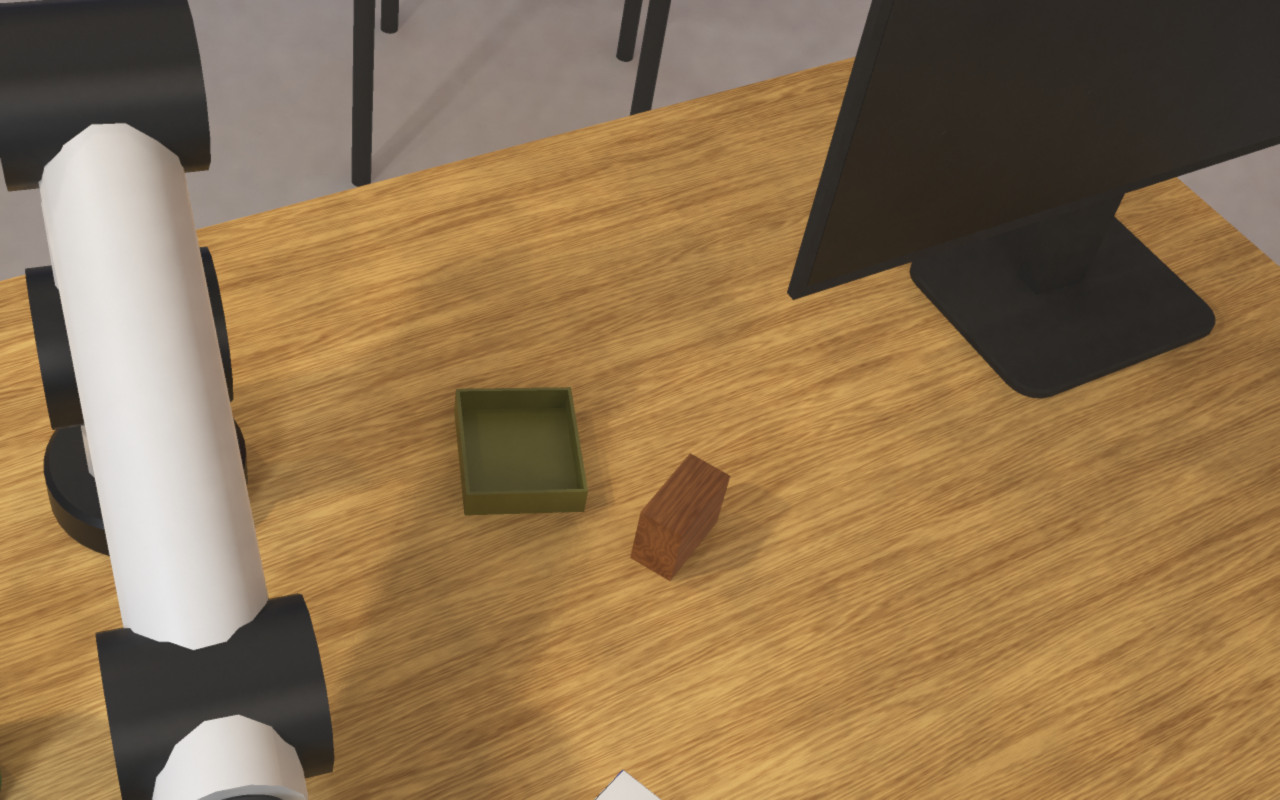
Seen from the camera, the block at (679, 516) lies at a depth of 103 centimetres.
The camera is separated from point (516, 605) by 103 centimetres.
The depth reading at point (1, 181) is 217 centimetres.
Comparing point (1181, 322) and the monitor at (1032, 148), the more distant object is point (1181, 322).
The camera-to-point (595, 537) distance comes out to 107 centimetres.
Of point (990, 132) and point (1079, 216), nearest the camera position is point (990, 132).
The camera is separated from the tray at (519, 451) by 111 centimetres.
